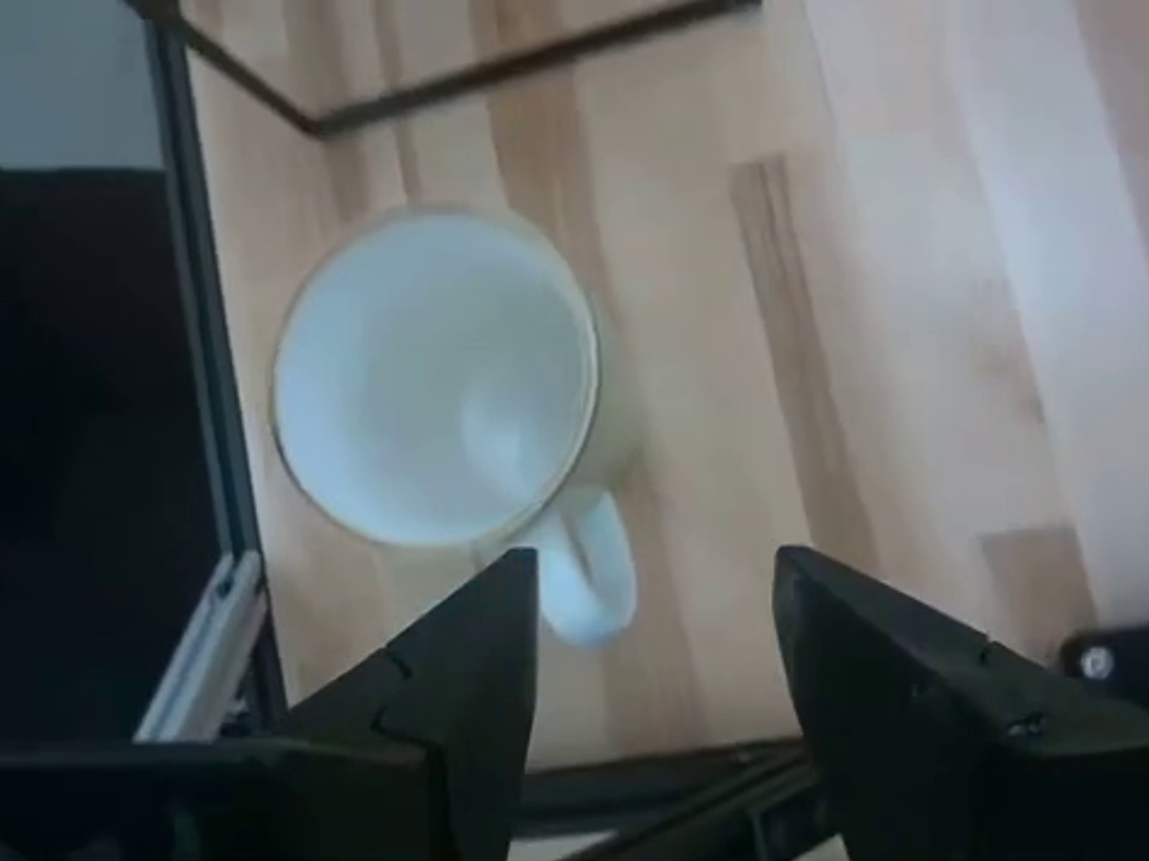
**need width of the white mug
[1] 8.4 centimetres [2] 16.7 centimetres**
[1] 8.4 centimetres

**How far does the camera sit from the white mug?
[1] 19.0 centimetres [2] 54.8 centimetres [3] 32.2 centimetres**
[3] 32.2 centimetres

